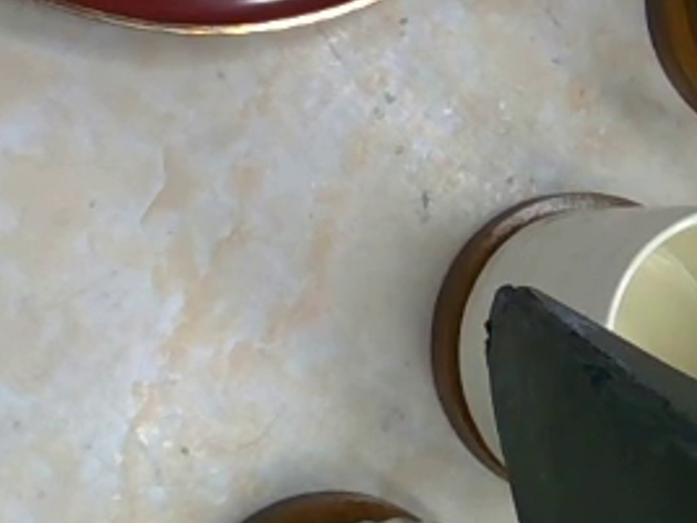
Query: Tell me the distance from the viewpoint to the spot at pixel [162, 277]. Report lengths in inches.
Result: Around 15.0 in.
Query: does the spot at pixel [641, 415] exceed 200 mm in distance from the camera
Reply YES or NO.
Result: NO.
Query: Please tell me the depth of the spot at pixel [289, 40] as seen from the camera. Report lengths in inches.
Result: Around 15.5 in.
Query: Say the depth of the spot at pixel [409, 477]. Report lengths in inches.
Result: Around 16.1 in.
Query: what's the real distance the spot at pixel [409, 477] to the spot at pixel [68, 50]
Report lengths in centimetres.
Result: Around 19.0 cm.
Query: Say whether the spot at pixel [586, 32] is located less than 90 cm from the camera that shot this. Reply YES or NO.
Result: YES.
